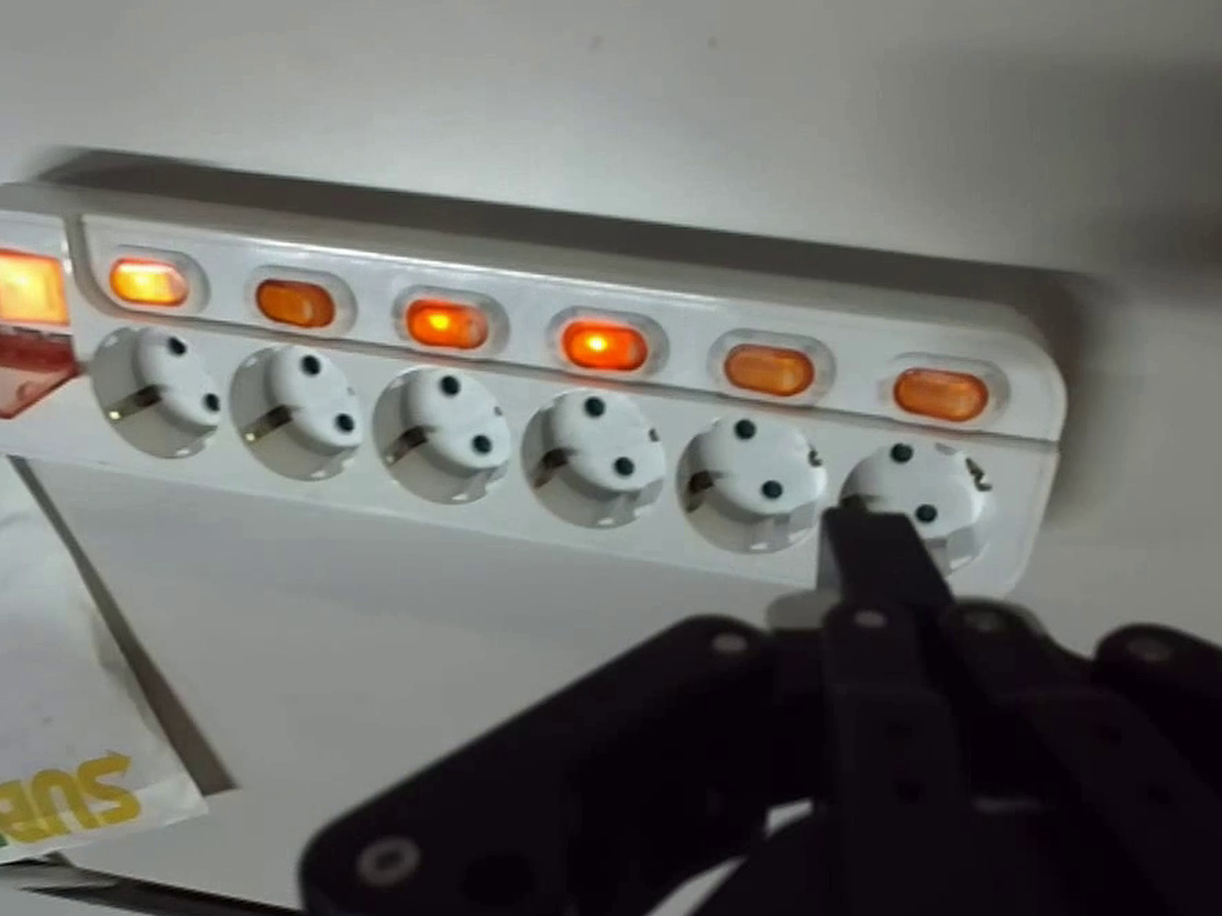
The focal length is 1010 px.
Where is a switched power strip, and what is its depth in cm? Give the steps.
Location: (539, 395)
Opposite edges: (457, 525), (493, 242)
Size in pixels = sqrt((493 - 457)**2 + (525 - 242)**2) = 285 px
Physical size ~ 7.8 cm
Depth = focal length * physical size / size in pixels = 1010 * 7.8 / 285 = 27.6 cm
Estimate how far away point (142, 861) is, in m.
0.426
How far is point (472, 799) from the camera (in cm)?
9.3
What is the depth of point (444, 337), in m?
0.263
